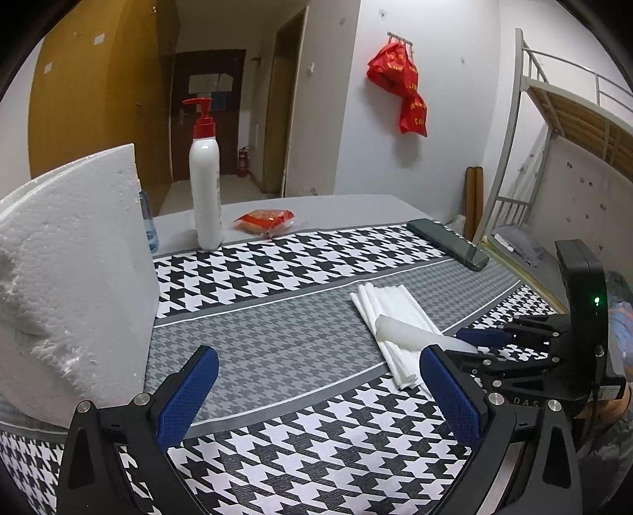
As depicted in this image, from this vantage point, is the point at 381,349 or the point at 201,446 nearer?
the point at 201,446

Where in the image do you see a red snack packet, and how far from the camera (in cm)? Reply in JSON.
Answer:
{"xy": [265, 220], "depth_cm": 34.4}

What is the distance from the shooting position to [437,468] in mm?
117

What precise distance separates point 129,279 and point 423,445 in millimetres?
253

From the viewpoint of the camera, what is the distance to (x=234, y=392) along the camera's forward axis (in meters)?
0.159

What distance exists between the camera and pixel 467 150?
5.298 ft

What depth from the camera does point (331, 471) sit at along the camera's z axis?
0.119 m

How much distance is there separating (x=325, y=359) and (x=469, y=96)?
2.219 m

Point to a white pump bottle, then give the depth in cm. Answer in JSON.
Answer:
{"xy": [206, 190], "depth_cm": 25.7}

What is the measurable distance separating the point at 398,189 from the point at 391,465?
66.97 inches

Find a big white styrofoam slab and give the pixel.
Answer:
[67,285]

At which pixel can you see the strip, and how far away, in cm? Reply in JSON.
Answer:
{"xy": [412, 331], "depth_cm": 20.7}

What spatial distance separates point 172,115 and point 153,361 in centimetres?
379.7

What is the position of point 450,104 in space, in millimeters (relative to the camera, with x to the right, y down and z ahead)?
(980, -1270, 1278)

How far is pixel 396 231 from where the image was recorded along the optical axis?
42.1cm

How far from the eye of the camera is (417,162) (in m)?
1.488

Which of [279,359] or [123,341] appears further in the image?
[279,359]

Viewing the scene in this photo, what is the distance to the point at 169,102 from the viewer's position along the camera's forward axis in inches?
90.08

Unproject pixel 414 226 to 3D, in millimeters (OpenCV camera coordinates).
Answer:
(178, -90, 421)

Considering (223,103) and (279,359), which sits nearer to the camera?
(279,359)

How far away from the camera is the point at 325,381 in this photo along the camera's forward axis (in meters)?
0.178
